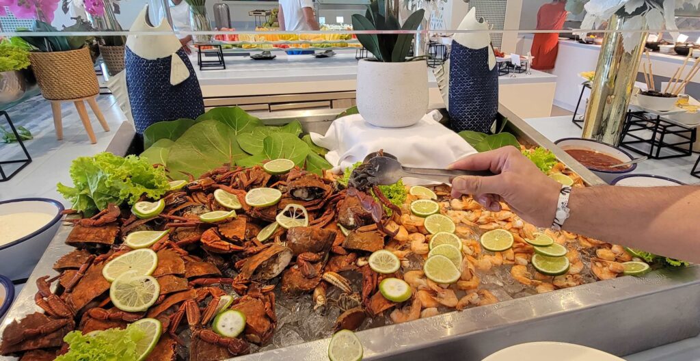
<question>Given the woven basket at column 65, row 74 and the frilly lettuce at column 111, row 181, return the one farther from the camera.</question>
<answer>Looks like the woven basket.</answer>
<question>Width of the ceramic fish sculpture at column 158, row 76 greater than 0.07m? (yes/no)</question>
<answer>Yes.</answer>
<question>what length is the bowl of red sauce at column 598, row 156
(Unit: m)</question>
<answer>Somewhere around 0.186m.</answer>
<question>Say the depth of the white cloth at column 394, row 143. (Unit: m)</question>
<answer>It's roughly 0.949m from the lens.</answer>
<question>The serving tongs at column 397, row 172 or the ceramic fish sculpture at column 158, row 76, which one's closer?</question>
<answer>The serving tongs is the nearer one.</answer>
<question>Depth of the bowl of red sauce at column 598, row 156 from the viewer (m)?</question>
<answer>Roughly 1.006m.</answer>
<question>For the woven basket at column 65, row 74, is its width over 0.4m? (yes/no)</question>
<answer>No.</answer>
